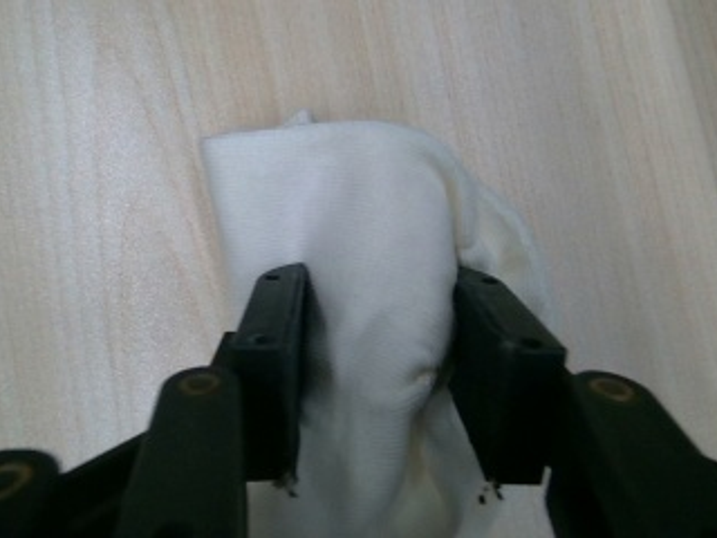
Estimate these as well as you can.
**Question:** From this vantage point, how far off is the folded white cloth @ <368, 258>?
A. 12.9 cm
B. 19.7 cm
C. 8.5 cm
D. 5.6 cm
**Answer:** C.

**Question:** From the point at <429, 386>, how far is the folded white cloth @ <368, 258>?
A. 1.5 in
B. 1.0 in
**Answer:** B.

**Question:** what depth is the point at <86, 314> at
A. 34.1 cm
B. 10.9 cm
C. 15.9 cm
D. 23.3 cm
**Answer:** B.

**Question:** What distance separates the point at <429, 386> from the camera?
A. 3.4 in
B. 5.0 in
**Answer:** A.

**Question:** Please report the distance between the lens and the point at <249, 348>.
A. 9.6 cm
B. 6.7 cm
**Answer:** B.

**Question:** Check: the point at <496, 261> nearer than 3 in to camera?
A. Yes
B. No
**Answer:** B.

